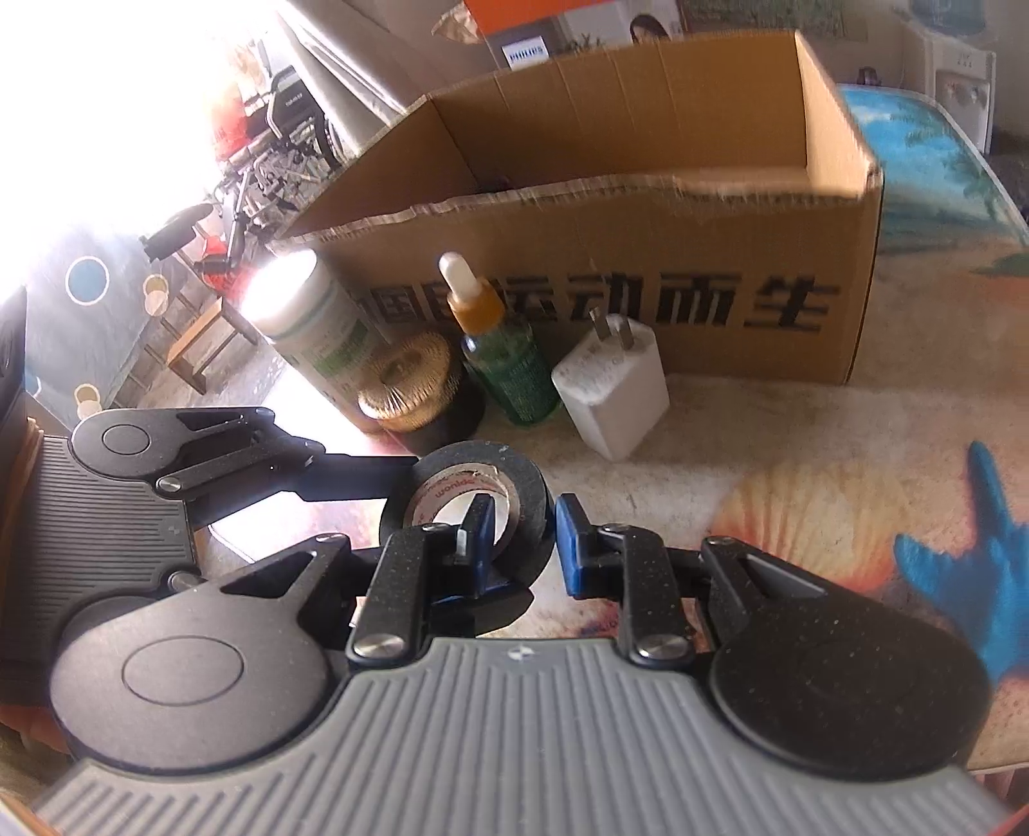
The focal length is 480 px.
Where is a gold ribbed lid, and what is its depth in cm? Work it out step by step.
Position in the image: (412, 381)
Opposite edges: (366, 414), (453, 352)
Size in pixels = sqrt((453 - 366)^2 + (414 - 352)^2) = 107 px
Actual size: about 5.7 cm
Distance = focal length * actual size / size in pixels = 480 * 5.7 / 107 = 25.6 cm
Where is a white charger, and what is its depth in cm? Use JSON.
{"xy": [612, 387], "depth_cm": 19.0}
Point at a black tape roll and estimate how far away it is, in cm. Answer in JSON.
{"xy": [458, 468], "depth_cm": 16.9}
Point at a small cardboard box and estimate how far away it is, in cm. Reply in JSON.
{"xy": [598, 158], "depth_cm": 37.3}
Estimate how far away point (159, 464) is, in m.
0.121
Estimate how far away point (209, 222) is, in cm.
168.4
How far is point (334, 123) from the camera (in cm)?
129.2
